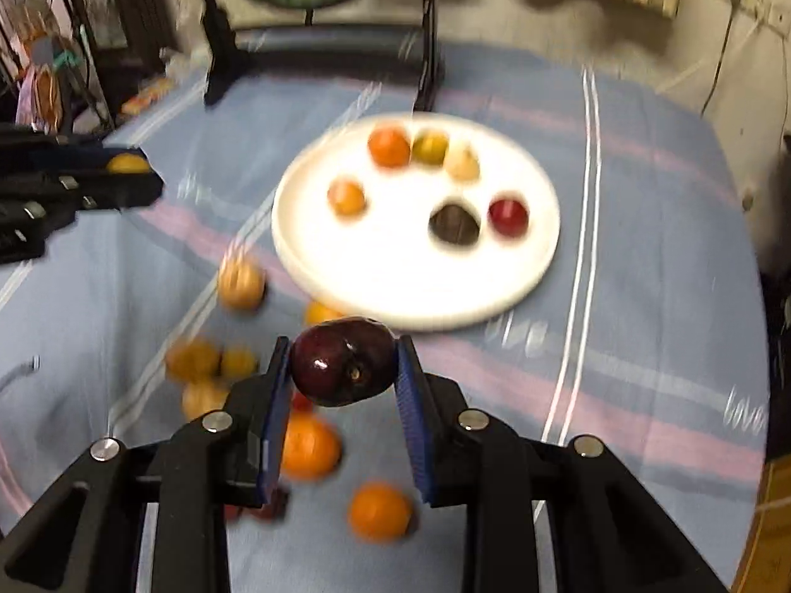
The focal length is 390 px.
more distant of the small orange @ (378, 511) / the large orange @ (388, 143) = large orange
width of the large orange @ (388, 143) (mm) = 43
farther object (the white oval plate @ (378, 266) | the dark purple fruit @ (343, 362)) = white oval plate
